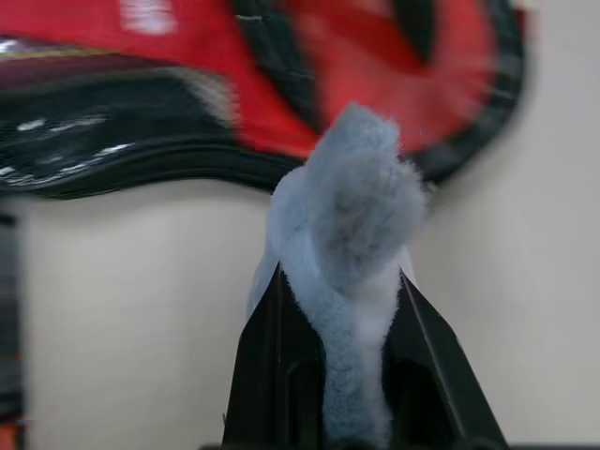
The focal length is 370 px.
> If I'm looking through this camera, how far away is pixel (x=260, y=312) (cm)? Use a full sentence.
The z-distance from the camera to pixel (x=260, y=312) is 6.5 centimeters.
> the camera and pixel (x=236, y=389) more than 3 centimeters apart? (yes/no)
yes
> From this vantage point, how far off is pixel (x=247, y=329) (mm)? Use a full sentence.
Pixel (x=247, y=329) lies at roughly 63 millimeters from the camera.
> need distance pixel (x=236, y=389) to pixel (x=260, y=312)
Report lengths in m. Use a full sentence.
distance from pixel (x=236, y=389) to pixel (x=260, y=312) is roughly 0.014 meters
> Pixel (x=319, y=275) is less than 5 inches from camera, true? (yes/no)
yes
